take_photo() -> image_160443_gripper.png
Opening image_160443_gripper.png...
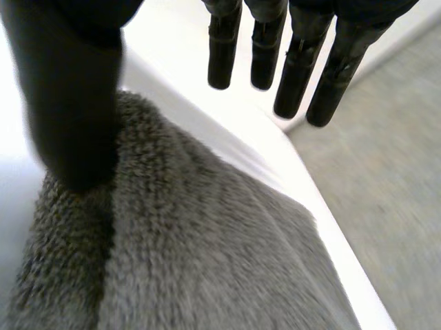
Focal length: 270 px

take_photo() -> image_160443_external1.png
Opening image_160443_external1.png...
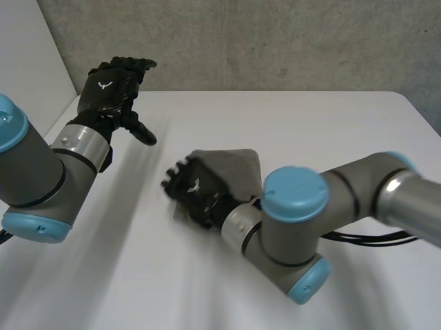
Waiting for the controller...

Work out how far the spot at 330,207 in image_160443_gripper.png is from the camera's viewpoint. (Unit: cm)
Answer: 67.7
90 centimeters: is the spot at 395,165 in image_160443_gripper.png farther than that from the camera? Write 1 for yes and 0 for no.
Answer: 0
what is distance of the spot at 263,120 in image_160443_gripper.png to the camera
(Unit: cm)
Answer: 75.9
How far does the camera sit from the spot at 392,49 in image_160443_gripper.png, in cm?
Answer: 73.0
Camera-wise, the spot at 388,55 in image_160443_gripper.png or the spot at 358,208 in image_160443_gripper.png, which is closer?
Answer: spot at 358,208 in image_160443_gripper.png
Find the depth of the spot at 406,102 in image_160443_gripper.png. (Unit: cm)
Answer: 65.6
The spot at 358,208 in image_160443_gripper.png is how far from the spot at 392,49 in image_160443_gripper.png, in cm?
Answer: 45.2
